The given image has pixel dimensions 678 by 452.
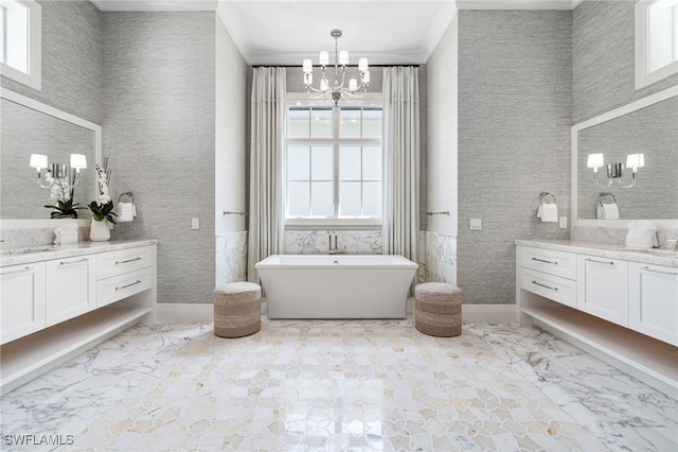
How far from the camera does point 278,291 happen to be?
3260 mm

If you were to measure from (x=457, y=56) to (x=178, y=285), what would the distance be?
3659mm

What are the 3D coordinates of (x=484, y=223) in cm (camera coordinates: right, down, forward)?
(148, -3, 325)

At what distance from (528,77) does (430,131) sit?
1.16 meters

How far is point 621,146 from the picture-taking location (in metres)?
2.72

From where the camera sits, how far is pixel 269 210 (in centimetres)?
416

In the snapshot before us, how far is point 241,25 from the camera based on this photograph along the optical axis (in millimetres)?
3633

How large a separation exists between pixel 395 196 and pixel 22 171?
3.59 metres

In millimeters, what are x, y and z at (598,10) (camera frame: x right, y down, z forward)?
(2380, -1981, 2943)

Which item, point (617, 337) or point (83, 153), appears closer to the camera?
point (617, 337)

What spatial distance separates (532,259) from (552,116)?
58.5 inches

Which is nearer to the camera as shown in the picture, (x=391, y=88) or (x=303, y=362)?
(x=303, y=362)

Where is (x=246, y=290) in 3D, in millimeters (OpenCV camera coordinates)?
(-833, 576, 2877)

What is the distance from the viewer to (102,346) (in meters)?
2.64

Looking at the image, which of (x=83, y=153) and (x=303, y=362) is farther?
(x=83, y=153)

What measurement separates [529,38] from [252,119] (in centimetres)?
321

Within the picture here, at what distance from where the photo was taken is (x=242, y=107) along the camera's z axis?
4102 millimetres

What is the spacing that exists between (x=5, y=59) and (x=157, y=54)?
3.82 feet

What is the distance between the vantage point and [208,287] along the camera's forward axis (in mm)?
3260

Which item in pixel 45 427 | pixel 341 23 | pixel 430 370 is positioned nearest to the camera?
pixel 45 427

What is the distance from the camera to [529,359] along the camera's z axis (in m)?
2.41

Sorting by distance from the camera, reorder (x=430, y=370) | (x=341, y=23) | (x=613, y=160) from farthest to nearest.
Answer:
1. (x=341, y=23)
2. (x=613, y=160)
3. (x=430, y=370)

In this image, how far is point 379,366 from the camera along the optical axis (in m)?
2.28
